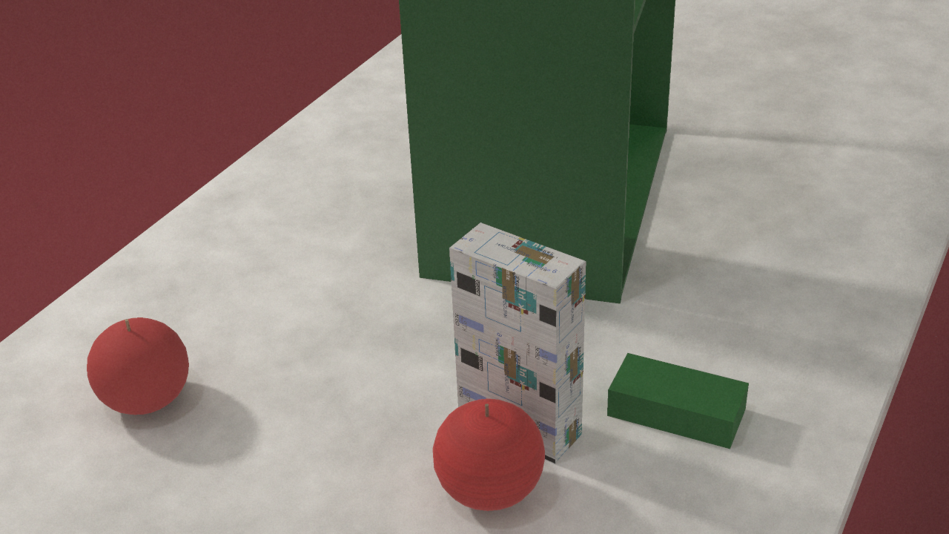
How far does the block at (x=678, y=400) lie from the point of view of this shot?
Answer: 909 mm
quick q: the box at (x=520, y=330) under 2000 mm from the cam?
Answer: yep
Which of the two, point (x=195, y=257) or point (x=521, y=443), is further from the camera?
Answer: point (x=195, y=257)
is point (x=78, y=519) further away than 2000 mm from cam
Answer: nope
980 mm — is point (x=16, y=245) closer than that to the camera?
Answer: nope
